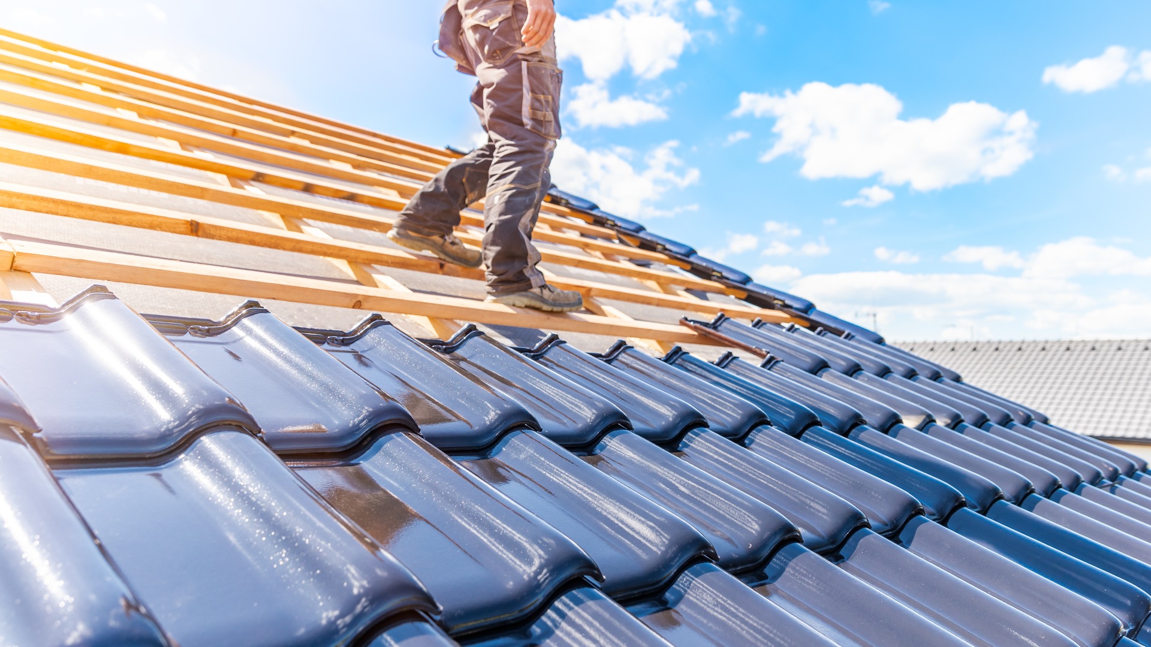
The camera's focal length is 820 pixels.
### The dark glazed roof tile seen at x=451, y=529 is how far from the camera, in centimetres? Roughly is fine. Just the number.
102

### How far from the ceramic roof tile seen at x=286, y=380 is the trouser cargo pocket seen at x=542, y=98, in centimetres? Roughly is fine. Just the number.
120

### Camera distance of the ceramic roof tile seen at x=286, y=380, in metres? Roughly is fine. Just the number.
1.24

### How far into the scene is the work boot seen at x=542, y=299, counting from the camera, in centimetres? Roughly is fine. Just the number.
215

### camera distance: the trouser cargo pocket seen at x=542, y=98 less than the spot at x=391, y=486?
Nope.

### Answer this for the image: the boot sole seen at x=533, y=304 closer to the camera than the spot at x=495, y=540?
Nope.

